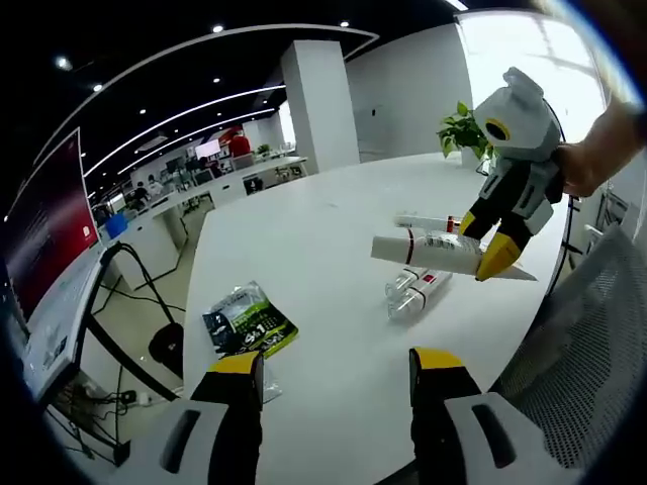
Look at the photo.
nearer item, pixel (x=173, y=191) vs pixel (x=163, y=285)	pixel (x=163, y=285)
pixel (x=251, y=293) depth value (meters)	0.34
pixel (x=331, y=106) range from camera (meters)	2.34
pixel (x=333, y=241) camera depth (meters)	0.45
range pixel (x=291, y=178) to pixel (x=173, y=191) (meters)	2.88
